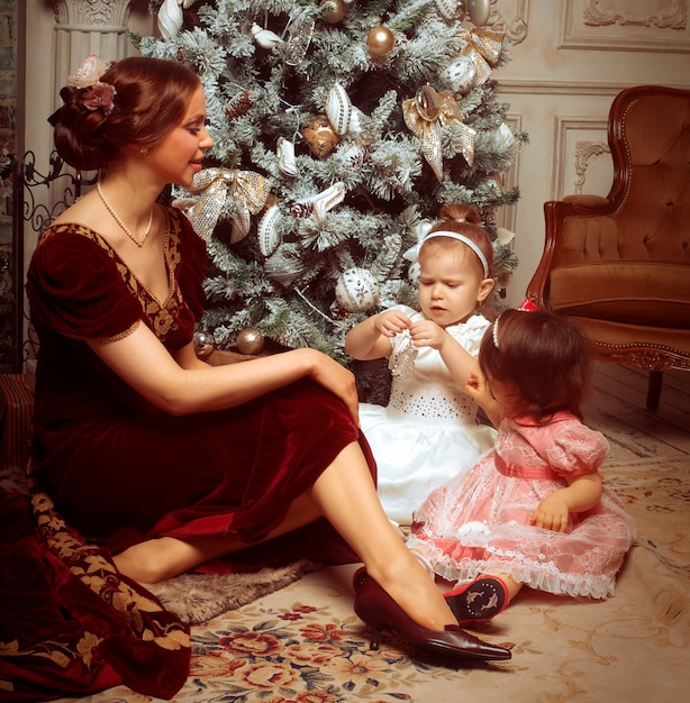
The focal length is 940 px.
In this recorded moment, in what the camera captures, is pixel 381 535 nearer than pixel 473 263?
Yes

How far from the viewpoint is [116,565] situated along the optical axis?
1.80 m

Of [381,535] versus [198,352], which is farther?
[198,352]

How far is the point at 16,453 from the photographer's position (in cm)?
259

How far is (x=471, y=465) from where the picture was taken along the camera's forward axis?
2.19 meters

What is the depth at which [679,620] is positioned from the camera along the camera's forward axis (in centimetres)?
184

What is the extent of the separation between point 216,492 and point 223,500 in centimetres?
2

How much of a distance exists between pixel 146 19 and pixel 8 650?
251 centimetres

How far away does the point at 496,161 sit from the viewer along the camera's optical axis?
3.08 metres

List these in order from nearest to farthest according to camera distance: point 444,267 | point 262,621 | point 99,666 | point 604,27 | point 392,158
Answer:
point 99,666
point 262,621
point 444,267
point 392,158
point 604,27

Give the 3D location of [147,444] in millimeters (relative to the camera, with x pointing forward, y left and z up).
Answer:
(1805, 377, -177)

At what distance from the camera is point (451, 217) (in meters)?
2.61

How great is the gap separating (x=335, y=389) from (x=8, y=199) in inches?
76.1

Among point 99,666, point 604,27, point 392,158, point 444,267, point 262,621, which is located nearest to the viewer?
point 99,666

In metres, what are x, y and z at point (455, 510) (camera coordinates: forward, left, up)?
(2.11, -0.25, -0.36)

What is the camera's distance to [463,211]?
2.60 metres

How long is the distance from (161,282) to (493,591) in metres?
0.90

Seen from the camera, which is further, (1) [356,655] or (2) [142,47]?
(2) [142,47]

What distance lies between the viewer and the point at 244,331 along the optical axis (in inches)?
116

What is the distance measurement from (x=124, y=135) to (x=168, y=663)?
942 millimetres

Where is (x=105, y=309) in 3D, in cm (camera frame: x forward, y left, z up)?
(170, 43, 8)

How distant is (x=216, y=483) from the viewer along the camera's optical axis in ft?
6.04

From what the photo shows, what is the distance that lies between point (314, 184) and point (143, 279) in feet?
3.93
